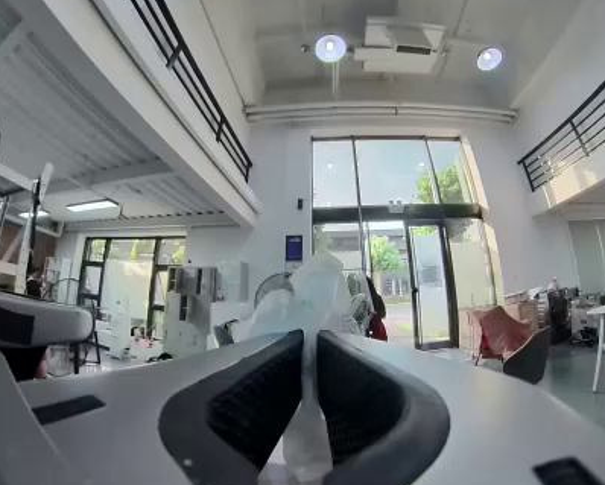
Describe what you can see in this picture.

A gripper's dark-padded jaws pinch a crumpled, translucent white material in a bright, high-ceilinged room with tall windows, a glass door, railed upper levels and assorted furniture and equipment.

How far is the blue sign located at [292, 247] from where the picture was taken? A rough figure will do.

424 centimetres

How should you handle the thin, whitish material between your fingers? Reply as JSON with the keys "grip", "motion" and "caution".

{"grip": "gentle but steady pinch", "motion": "slow and smooth", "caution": "it looks thin and floppy, so avoid tearing it or snagging its loose parts"}

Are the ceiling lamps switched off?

No, they're lit.

